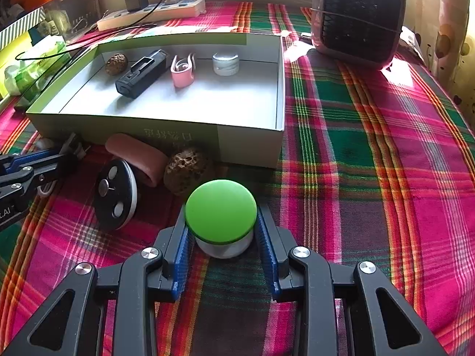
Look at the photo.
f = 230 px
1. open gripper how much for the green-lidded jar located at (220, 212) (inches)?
That'd be about 1.3 in.
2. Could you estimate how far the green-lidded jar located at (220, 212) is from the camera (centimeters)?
It's 10.0 cm away.
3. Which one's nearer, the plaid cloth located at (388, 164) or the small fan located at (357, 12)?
the plaid cloth
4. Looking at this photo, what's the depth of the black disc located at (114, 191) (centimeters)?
Estimated at 12.3 cm.
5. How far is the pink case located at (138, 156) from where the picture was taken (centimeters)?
The depth is 13.5 cm.
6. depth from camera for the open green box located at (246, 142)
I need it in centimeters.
13.2 cm or so.
